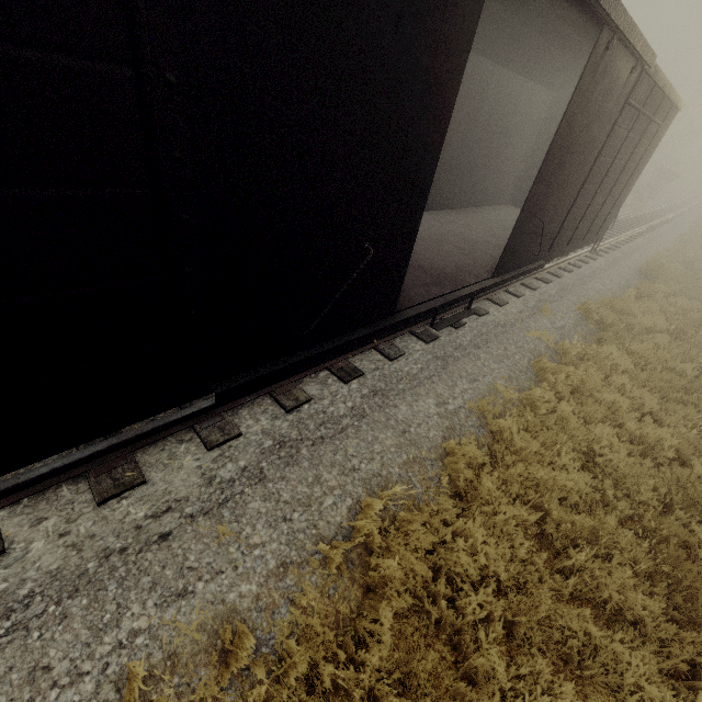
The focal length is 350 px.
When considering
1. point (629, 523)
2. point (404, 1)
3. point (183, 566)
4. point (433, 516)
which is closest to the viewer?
point (404, 1)

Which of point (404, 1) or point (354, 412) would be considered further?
point (354, 412)

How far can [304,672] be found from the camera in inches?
110

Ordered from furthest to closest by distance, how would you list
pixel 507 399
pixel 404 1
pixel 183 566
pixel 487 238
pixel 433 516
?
pixel 487 238 > pixel 507 399 > pixel 433 516 > pixel 183 566 > pixel 404 1

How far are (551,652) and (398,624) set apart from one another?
1.54m

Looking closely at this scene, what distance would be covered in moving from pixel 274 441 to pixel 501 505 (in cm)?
276

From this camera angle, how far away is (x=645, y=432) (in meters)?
5.86

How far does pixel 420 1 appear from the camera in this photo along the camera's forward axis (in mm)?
2396

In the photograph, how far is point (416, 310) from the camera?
15.4ft

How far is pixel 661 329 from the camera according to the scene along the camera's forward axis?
10211 millimetres

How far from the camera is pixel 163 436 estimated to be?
3.83 meters

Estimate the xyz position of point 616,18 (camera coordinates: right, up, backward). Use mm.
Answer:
(3099, 3879, -4090)

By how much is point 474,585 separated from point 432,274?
14.2 ft

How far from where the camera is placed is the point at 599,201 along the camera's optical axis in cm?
859

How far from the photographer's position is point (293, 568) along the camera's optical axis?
3283 mm

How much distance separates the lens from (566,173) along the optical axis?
6004 mm

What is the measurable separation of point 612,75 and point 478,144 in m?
4.74

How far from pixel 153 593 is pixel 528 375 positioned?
21.3ft

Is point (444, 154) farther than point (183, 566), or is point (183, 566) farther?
point (444, 154)

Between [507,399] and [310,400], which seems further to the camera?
[507,399]

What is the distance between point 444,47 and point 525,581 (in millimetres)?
5214

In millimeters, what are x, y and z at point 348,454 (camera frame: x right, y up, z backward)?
(-34, -1284, -4348)

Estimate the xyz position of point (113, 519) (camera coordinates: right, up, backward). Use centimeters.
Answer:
(-213, -151, -315)
